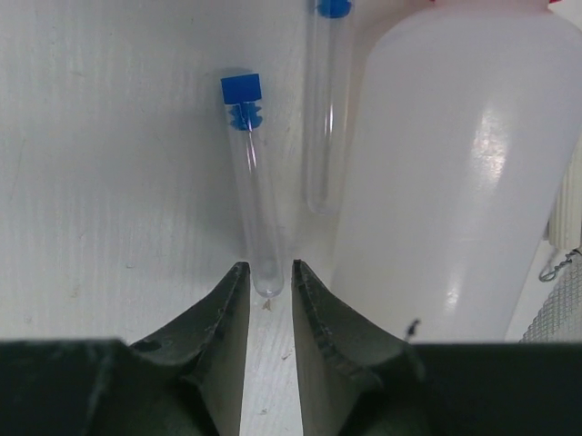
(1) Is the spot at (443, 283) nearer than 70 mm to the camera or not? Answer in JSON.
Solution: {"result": false}
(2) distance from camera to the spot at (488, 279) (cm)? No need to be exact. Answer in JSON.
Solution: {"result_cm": 12}
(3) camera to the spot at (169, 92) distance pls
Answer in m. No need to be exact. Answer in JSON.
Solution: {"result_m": 0.13}
